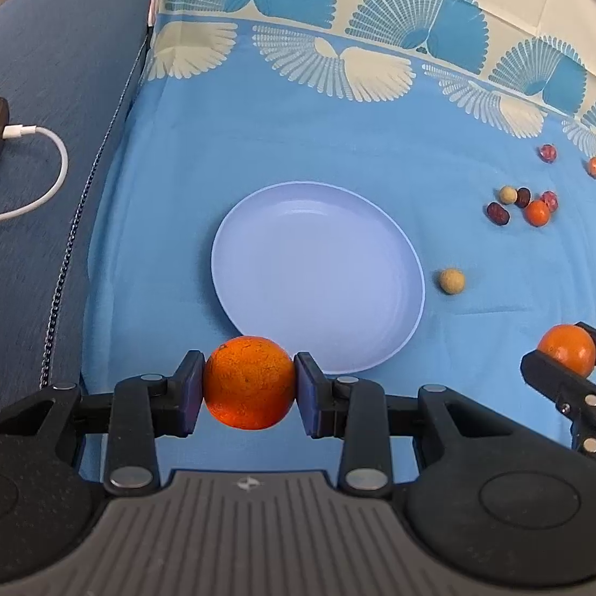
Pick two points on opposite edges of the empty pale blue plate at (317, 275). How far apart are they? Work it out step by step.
True span ≈ 20.4 cm
Edges: (219, 226), (420, 320)
Span in the image = √((420 − 219)² + (320 − 226)²) = 222 px
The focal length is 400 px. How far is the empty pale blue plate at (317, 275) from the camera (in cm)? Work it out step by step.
Depth = focal length × true span / span in the image = 400 × 20.4 / 222 = 36.8 cm
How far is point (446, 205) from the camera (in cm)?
45.2
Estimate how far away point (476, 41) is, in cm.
56.3
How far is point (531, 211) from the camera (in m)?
0.450
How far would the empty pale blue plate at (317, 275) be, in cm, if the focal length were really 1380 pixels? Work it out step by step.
Depth = focal length × true span / span in the image = 1380 × 20.4 / 222 = 126.8 cm
